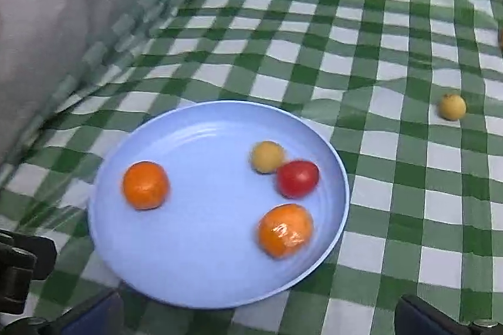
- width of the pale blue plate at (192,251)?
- Probably around 19.7 centimetres.
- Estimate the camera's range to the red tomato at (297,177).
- Around 33.1 centimetres.
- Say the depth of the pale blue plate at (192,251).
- Roughly 32.1 centimetres from the viewpoint.
